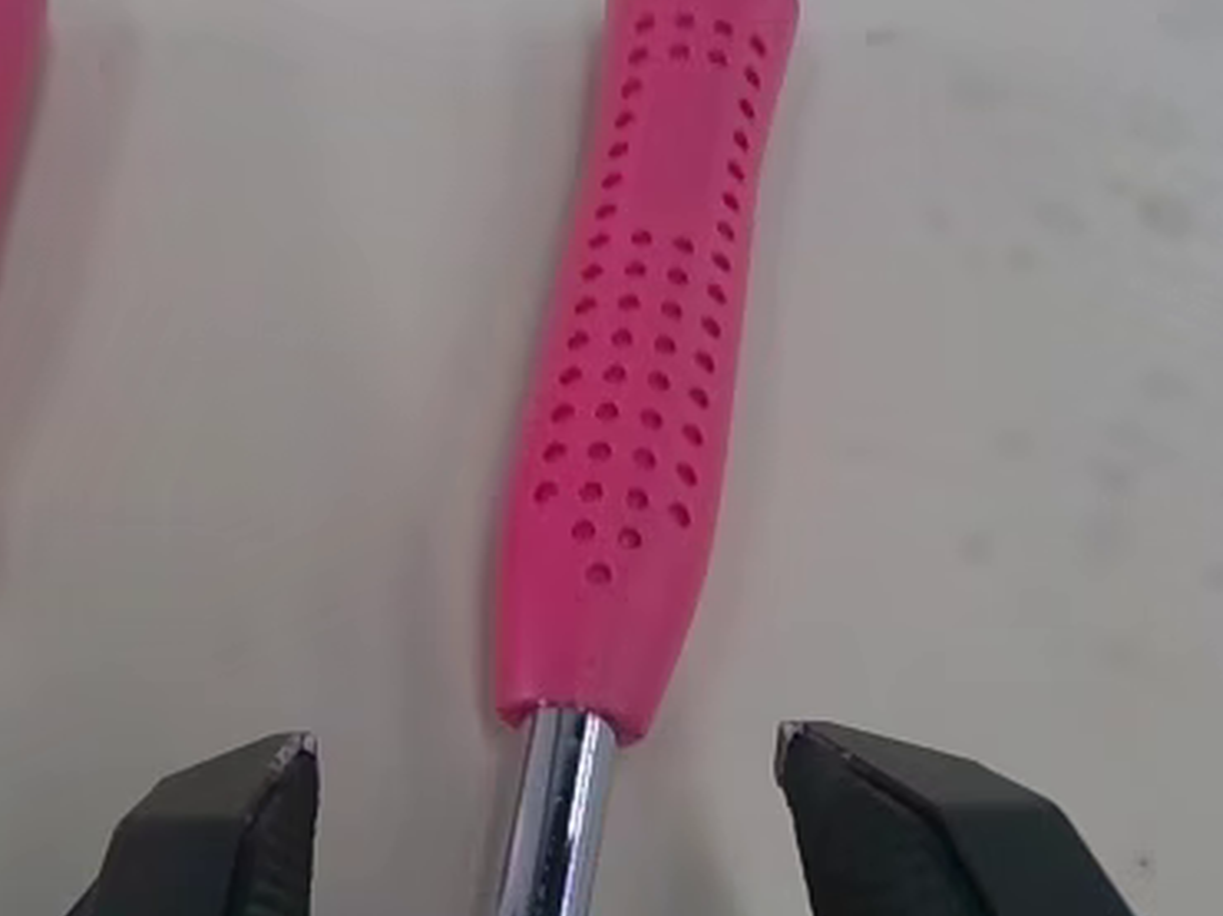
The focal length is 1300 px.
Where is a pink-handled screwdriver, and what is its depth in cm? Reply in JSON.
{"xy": [619, 474], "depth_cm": 12.9}
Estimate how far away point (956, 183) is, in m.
0.161
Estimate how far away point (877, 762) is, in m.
0.087
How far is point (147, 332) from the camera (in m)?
0.147
